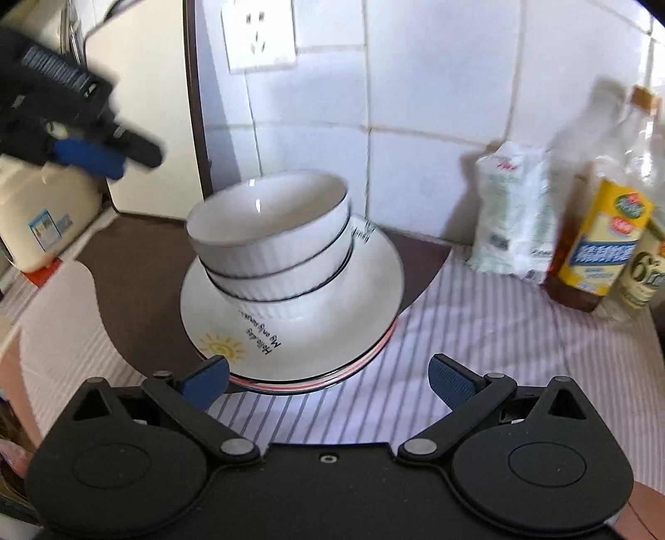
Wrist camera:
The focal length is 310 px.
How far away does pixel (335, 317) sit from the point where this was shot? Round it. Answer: 0.26 meters
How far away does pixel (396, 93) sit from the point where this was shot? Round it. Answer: 0.26 meters
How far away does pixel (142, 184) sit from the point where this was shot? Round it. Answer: 0.40 meters
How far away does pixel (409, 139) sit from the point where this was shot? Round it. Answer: 0.29 meters
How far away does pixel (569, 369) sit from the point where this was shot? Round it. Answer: 0.22 meters
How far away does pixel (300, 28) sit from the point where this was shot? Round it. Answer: 0.23 meters
